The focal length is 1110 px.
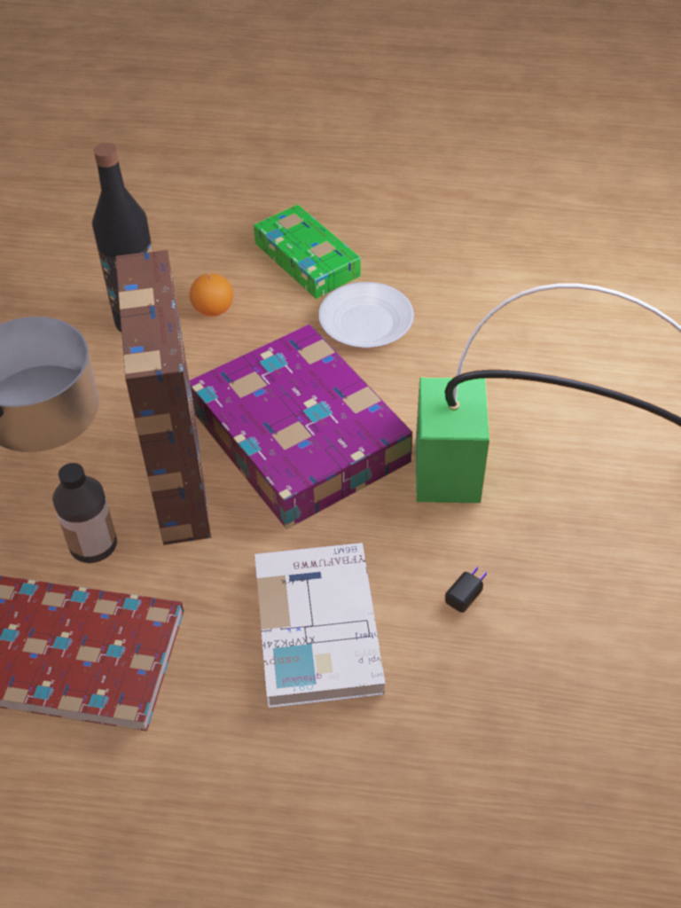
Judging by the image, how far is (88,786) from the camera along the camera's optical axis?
1208 mm

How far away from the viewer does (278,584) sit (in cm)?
134.0

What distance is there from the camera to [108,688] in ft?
4.129

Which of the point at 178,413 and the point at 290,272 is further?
the point at 290,272

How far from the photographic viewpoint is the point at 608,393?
1.358 metres

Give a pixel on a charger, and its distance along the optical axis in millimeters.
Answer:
(465, 590), 1335 millimeters

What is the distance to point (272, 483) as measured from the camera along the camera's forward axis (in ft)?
4.573

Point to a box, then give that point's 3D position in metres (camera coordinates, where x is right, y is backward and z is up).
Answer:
(301,425), at (-0.052, -1.456, 0.038)

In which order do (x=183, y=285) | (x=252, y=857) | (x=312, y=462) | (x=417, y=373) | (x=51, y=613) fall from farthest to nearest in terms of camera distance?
(x=183, y=285) → (x=417, y=373) → (x=312, y=462) → (x=51, y=613) → (x=252, y=857)

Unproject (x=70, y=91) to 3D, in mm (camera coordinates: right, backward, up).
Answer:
(-506, -2084, 679)

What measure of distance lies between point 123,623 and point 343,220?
823 millimetres

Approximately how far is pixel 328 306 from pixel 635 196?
58.5 cm

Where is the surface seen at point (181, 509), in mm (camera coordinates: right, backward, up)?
(-195, -1363, -68)

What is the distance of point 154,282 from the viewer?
1.277 meters

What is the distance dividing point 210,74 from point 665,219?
900 mm

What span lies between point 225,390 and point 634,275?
685 millimetres

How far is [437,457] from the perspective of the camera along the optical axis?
138.0cm

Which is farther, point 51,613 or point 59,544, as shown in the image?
point 59,544

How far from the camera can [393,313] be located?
5.494 ft
